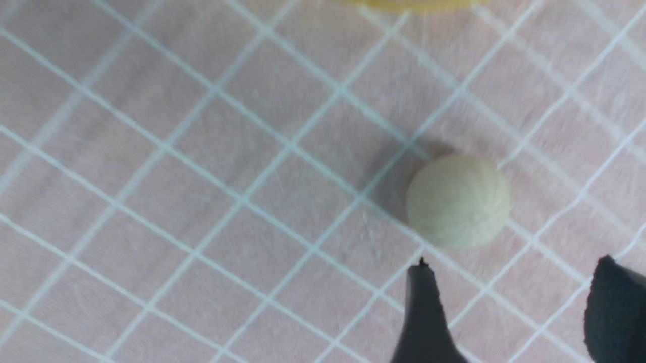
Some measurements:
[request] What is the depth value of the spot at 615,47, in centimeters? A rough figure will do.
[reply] 26 centimeters.
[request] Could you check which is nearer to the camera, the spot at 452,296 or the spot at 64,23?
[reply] The spot at 64,23.
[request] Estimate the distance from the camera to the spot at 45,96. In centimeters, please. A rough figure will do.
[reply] 23 centimeters.
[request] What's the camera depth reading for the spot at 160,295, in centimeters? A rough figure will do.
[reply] 26 centimeters.
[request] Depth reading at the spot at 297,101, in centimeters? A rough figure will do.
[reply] 24 centimeters.
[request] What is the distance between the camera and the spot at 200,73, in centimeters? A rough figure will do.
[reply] 24 centimeters.
